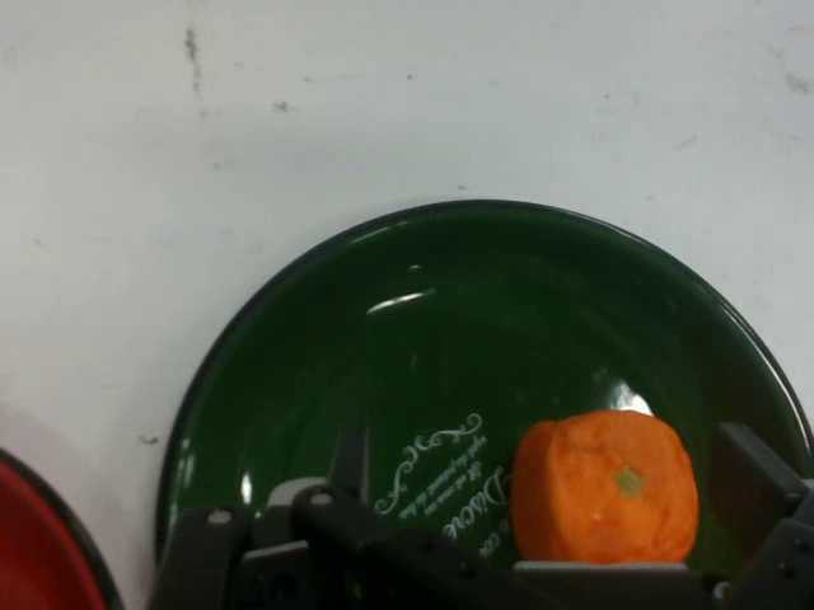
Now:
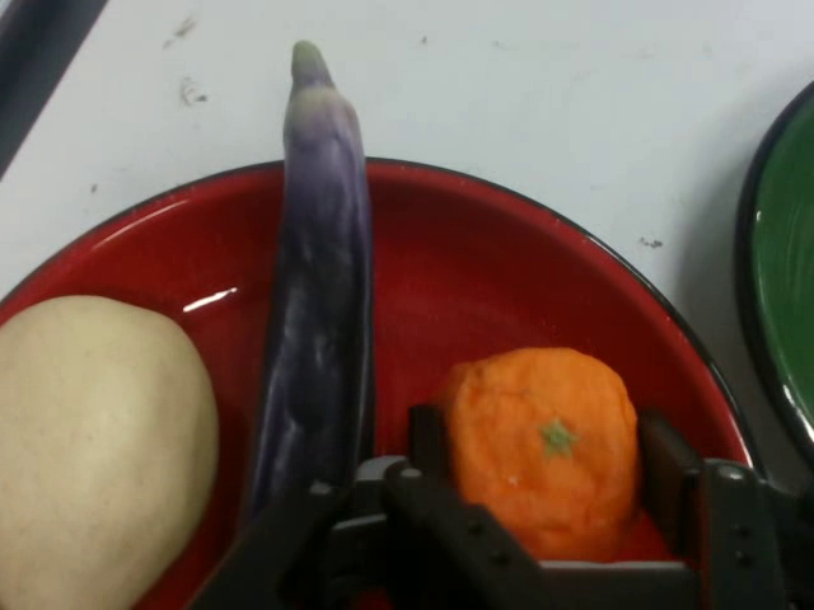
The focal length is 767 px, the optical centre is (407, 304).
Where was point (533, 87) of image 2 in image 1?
[64, 286]
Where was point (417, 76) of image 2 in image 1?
out of view
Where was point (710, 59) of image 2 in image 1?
[226, 242]
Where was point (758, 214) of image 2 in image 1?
[186, 437]
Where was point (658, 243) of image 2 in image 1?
[157, 439]
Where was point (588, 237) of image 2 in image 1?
[29, 481]
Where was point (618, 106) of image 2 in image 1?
[139, 299]
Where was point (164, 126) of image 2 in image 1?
out of view
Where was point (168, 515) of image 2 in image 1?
out of view
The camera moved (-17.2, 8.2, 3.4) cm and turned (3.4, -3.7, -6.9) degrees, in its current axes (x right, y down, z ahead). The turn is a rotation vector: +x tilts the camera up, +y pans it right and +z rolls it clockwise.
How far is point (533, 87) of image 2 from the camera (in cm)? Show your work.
Match in image 1: (64, 286)
Lens distortion: small
Corrected for the turn = (64, 286) rotated by (-3.4, 3.7, 6.9) degrees = (124, 294)
Shift in x = 124 - 533 = -409 px
Pixels from centre = 124 - 407 = -283 px
Depth = (focal length * move right - pixels from centre * move ahead) / shift = (767 * (-17.2) - (-283) * 3.4) / (-409) = (-13192.4 - (-962.2)) / (-409) = -12230.2 / (-409) = 29.9 cm
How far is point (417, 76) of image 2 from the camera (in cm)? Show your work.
Match in image 1: out of view, so can't triangulate
Estimated depth: about 30.9 cm
